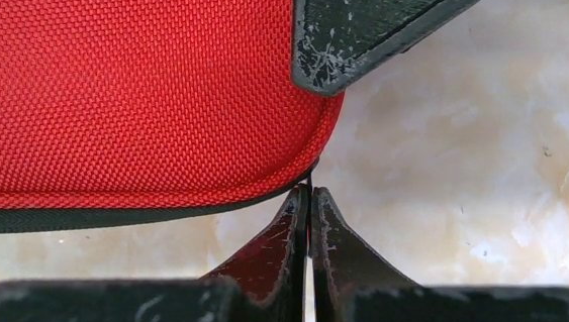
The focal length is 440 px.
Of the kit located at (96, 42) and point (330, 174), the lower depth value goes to the kit located at (96, 42).
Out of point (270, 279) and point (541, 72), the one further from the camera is point (541, 72).
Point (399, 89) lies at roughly 8.7 inches from the camera.
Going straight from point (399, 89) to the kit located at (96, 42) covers 6.0 inches.
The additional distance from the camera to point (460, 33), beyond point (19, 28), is 4.1 inches.
